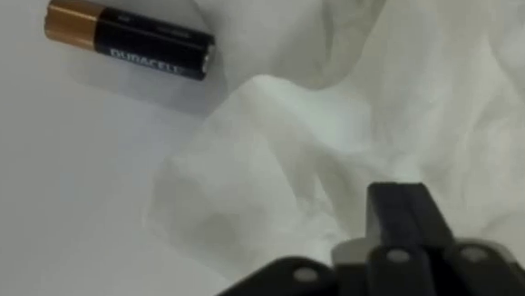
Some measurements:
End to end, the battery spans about 0.048 m.
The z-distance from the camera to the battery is 0.183 m.
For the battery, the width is 0.014 m.
